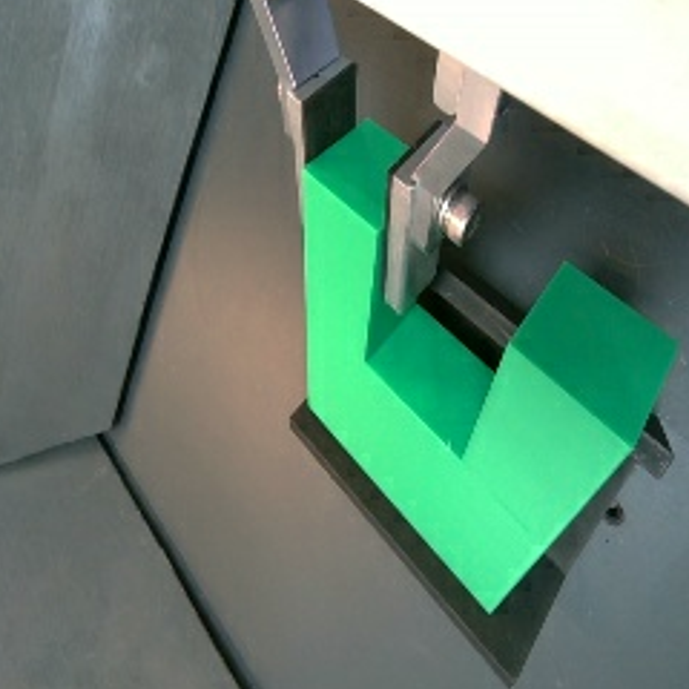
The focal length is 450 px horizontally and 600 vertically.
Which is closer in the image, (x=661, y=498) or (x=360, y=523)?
(x=661, y=498)

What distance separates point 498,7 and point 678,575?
0.17 metres

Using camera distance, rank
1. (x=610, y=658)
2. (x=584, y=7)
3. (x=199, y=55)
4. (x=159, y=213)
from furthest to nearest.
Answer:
(x=159, y=213), (x=199, y=55), (x=610, y=658), (x=584, y=7)

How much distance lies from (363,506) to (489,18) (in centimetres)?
15.2

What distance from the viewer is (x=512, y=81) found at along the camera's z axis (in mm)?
71

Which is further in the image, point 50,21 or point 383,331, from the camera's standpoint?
point 50,21

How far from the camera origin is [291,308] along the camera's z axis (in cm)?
25.5

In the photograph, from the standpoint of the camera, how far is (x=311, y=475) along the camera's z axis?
0.823 feet

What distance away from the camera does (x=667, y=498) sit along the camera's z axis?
167mm

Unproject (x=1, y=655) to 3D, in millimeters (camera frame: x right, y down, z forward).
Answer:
(-221, 150, 285)

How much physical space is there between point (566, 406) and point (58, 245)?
309 mm

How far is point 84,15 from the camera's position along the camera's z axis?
0.25 meters

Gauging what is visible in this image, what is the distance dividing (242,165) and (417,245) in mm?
183

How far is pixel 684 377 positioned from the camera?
163 millimetres

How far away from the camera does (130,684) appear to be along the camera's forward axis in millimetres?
277

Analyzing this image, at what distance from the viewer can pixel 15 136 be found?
0.27 meters

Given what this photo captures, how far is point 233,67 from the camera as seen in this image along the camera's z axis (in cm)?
27.1

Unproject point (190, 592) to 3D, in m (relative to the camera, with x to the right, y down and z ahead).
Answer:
(-0.106, 0.128, 0.307)

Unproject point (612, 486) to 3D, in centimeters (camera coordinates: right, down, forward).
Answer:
(10.2, 4.1, 17.0)

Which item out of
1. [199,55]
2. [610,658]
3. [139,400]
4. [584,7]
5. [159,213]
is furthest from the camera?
[139,400]

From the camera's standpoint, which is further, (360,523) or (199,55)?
(199,55)

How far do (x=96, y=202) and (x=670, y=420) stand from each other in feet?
1.04

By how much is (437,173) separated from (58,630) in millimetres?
328
